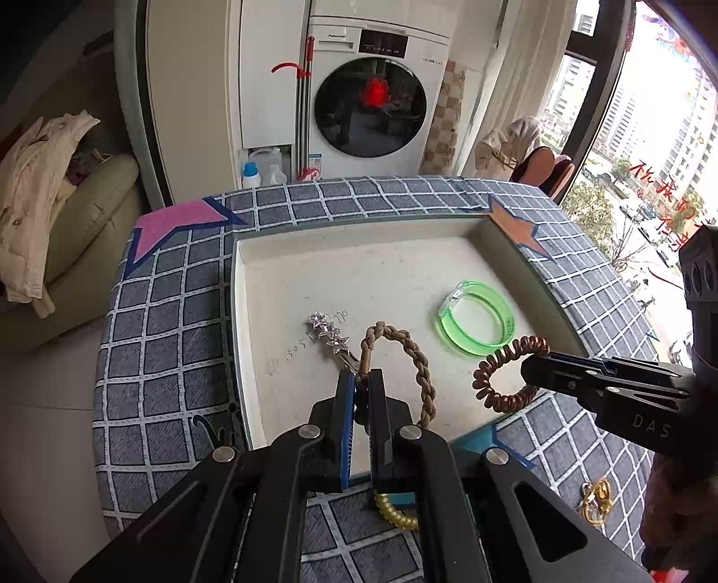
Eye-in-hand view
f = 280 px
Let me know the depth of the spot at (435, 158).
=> 1.274 meters
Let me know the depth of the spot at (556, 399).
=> 0.206 meters
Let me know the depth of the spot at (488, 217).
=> 0.304 meters
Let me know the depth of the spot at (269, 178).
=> 1.010 meters
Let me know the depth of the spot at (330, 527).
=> 0.135 meters
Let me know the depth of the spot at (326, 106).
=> 0.905 meters
